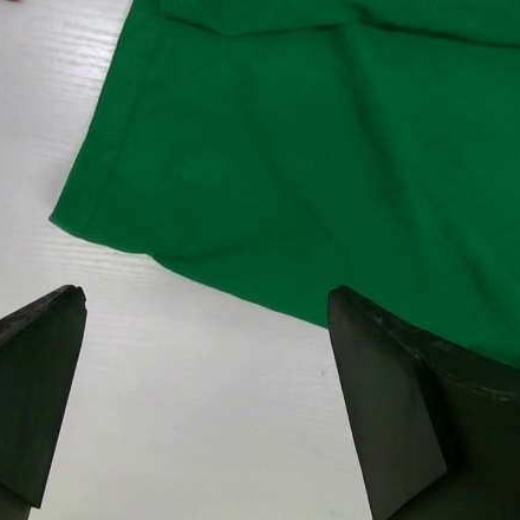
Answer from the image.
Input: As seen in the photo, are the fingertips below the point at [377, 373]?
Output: No.
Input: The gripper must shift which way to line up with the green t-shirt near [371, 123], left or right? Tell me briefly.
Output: It's right for the green t-shirt.
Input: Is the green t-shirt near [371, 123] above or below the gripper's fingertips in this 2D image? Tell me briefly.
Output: The green t-shirt near [371, 123] appears above the gripper's fingertips in the 2D image.
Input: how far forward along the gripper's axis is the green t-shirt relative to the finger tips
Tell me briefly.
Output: Approx. 129 millimeters.
